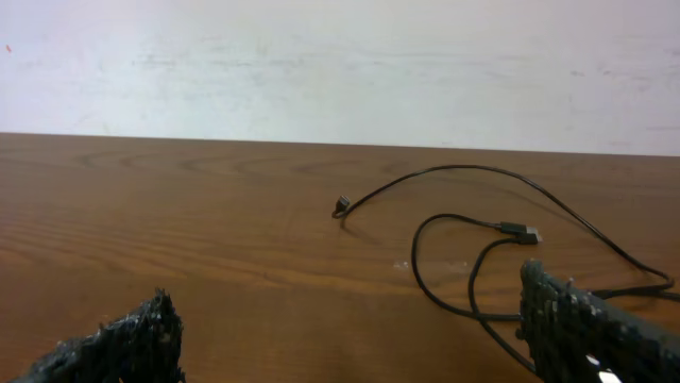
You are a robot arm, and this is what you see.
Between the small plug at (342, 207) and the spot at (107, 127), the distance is 54.0 centimeters.
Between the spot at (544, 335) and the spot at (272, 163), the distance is 51.5 centimeters.
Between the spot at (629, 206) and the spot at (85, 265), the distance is 65.2 centimeters.
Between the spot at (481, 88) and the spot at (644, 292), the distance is 35.0 centimeters.
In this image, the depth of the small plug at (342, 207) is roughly 44.5 centimeters.
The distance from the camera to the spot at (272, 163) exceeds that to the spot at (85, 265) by 20.4 centimeters.
